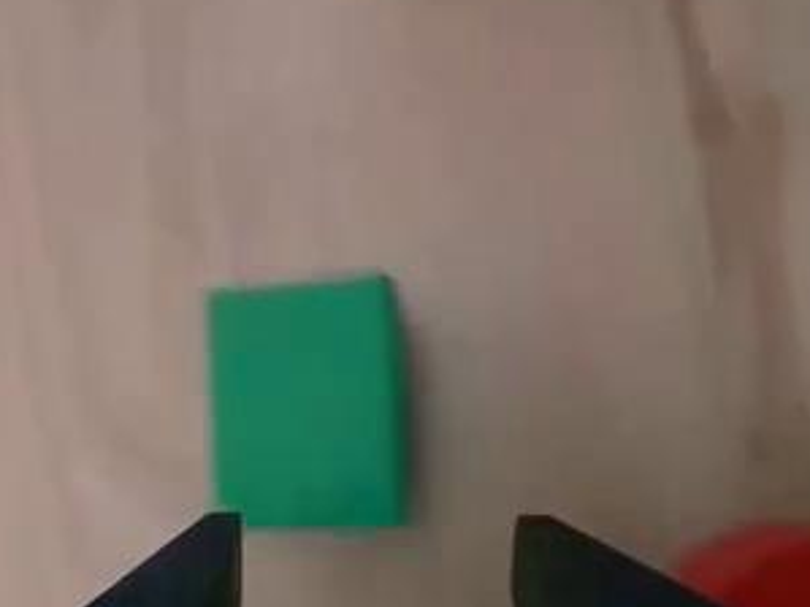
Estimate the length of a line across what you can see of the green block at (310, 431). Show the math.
Real size: about 3.7 cm
Opposite edges: (310, 283), (310, 529)
Apparent size = 529 - 283 = 246 px
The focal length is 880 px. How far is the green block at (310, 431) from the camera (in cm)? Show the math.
Depth = focal length * real size / apparent size = 880 * 3.7 / 246 = 13.2 cm
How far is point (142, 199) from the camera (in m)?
0.17
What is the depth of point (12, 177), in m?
0.17
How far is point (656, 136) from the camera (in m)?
0.14
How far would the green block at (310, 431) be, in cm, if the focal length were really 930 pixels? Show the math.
Depth = focal length * real size / apparent size = 930 * 3.7 / 246 = 14.0 cm
